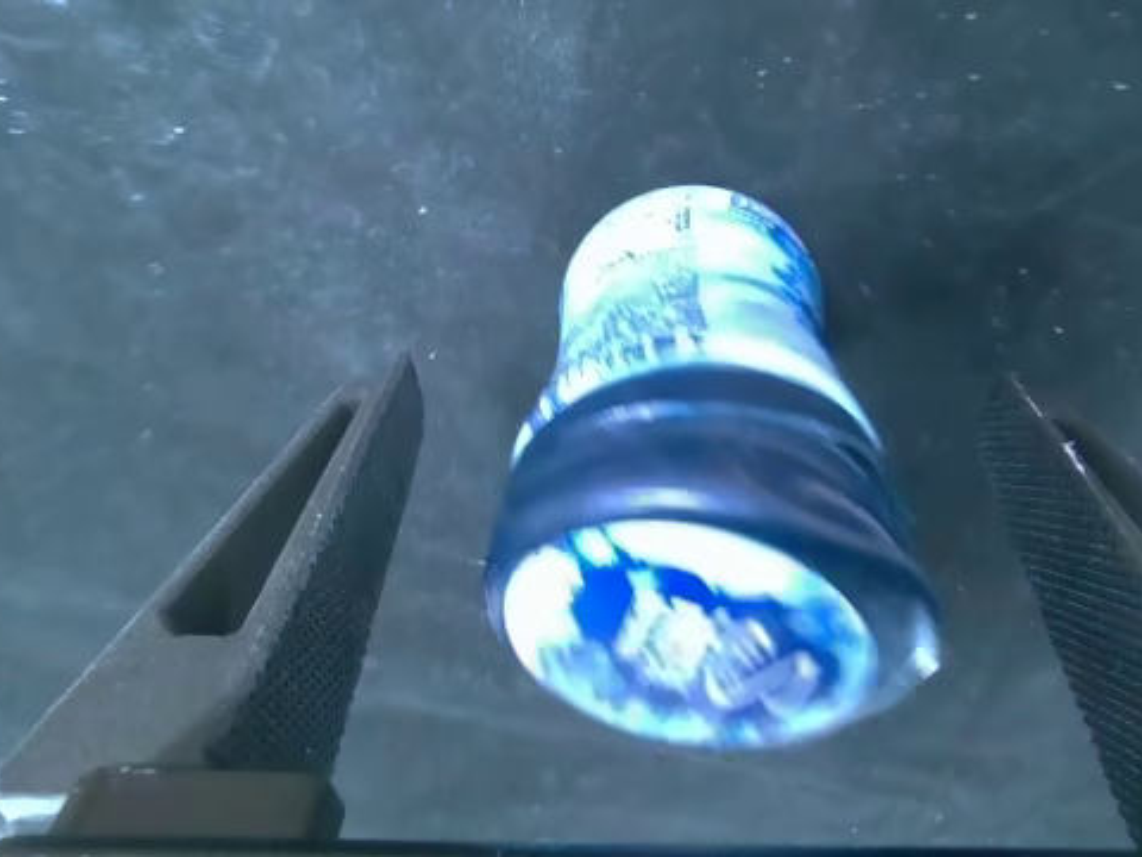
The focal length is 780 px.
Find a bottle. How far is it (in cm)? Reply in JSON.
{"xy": [710, 598], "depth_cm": 7.7}
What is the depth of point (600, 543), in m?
0.07
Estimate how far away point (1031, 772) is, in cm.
23.3
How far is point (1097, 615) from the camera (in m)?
0.10
